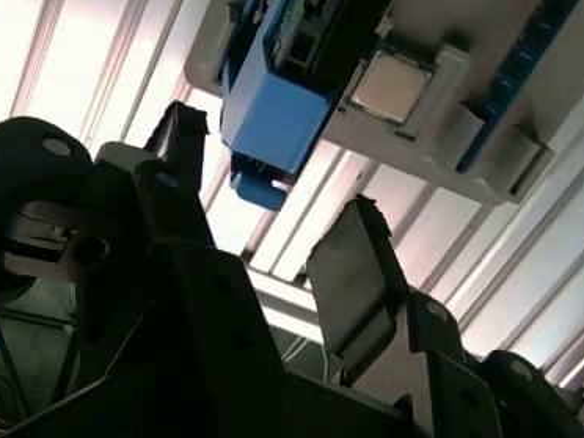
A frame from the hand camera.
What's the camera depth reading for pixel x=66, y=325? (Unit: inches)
About 55.3 in.
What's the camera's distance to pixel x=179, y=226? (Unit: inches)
About 4.0 in.
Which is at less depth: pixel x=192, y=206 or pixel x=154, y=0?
Pixel x=192, y=206.
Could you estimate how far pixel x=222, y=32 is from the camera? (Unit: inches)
About 12.6 in.
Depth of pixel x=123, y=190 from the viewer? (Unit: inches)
About 4.2 in.
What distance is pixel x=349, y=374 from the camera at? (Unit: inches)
About 4.8 in.
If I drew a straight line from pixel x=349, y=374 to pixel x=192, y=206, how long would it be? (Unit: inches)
About 1.8 in.
